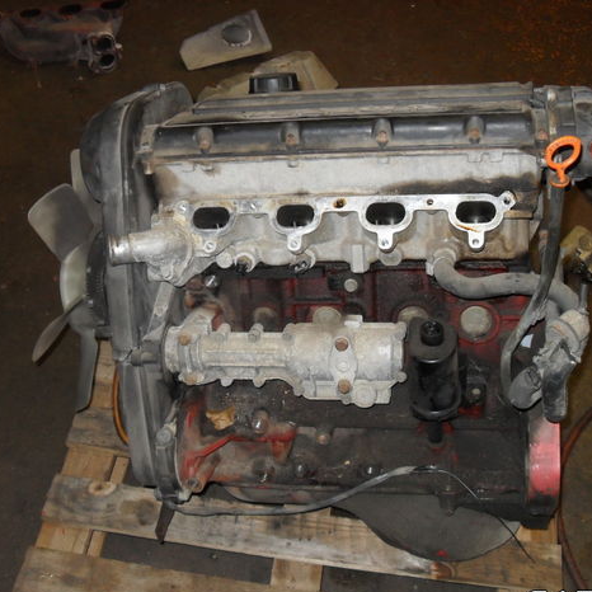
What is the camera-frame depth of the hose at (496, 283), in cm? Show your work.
Opposite edges: (431, 270), (580, 304)
Physical span across the view ≈ 18.2 cm
Apparent span = √((580 − 431)² + (304 − 270)²) = 153 px
Focal length ≈ 820 px
Depth = focal length × physical span / apparent span = 820 × 18.2 / 153 = 97.5 cm
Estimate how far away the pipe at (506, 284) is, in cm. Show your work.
Opposite edges: (432, 273), (578, 300)
Physical span across the view ≈ 17.8 cm
Apparent span = √((578 − 432)² + (300 − 273)²) = 148 px
Depth = focal length × physical span / apparent span = 820 × 17.8 / 148 = 98.6 cm
